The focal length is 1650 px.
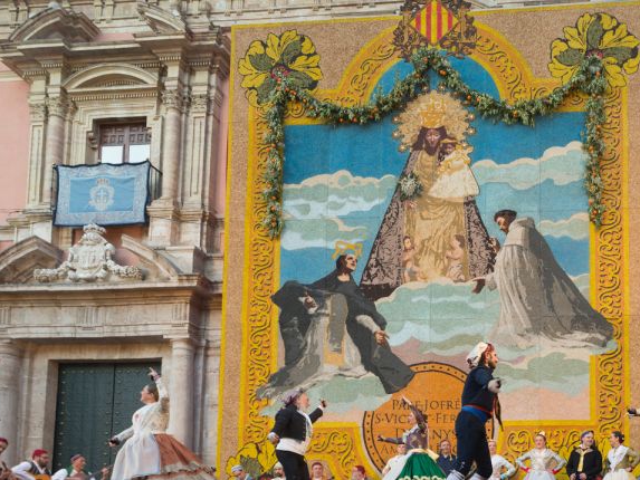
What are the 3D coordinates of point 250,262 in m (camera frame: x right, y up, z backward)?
(-1.05, -0.35, -25.19)

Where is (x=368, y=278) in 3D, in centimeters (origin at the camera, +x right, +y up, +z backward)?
(72, -58, -2481)

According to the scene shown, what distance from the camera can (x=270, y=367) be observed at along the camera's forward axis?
24.7 metres

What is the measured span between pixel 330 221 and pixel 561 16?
4657 millimetres

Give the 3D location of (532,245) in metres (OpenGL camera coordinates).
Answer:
(3.13, -0.07, -24.37)

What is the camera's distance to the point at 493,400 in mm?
15898

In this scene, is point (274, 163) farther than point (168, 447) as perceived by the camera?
Yes

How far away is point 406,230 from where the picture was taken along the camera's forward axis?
24812 millimetres

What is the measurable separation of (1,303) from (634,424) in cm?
1026

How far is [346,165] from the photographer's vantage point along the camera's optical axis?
25.2 meters

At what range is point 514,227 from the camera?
2451 cm

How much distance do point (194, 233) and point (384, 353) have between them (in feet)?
13.5

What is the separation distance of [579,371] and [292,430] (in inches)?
280

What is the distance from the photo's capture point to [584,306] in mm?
23967

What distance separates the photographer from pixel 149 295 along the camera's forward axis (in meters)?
26.2

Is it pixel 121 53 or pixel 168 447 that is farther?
pixel 121 53

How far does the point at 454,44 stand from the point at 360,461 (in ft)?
21.3

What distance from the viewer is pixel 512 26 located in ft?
82.2

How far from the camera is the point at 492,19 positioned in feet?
82.7

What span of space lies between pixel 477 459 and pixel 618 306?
8.79m

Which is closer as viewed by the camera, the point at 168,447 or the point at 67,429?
the point at 168,447
